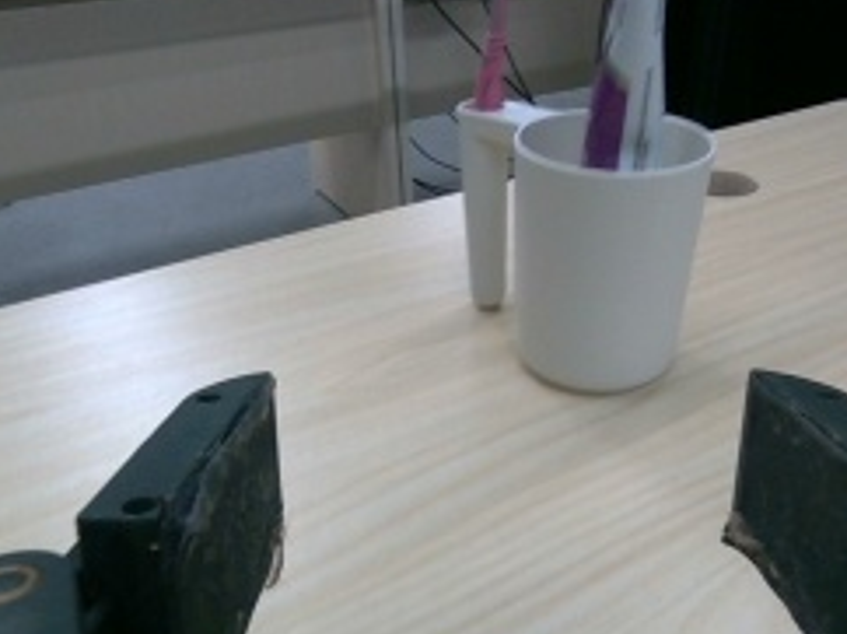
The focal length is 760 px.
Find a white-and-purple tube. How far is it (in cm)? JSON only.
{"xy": [628, 106], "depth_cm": 25.8}
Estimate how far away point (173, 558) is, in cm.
6.8
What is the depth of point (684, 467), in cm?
27.6
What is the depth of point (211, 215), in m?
2.16
